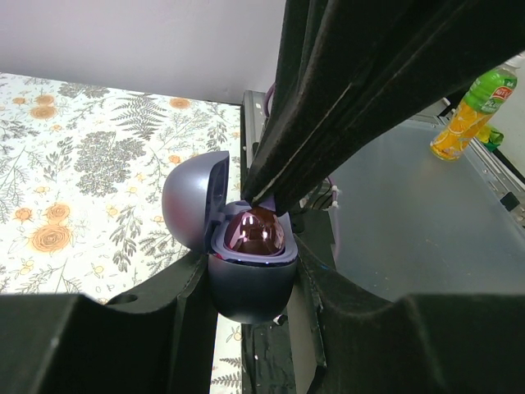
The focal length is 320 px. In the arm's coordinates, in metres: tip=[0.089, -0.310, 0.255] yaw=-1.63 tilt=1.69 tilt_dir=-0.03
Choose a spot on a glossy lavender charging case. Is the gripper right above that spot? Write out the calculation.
Glossy lavender charging case: at (246, 283)
Spot straight below the gripper: (253, 238)
Offset right in the image ≈ -0.007 m
Offset up in the image ≈ -0.048 m
Image right, in the arm's axes = (cos(yaw), sin(yaw)) = (cos(-1.63), sin(-1.63)) = (-0.059, -0.998)
Image up, in the arm's axes = (-sin(yaw), cos(yaw)) = (0.998, -0.059)
Move = offset right * image right + offset up * image up = -0.007 * (-0.059, -0.998) + (-0.048) * (0.998, -0.059) = (-0.047, 0.010) m
Target = tip + move = (0.089, -0.310) + (-0.047, 0.010) = (0.042, -0.300) m
Length of the move = sqrt((-0.047)^2 + 0.010^2) = 0.048 m
Lined up (within 0.02 m)? 0.048 >= 0.02, so no
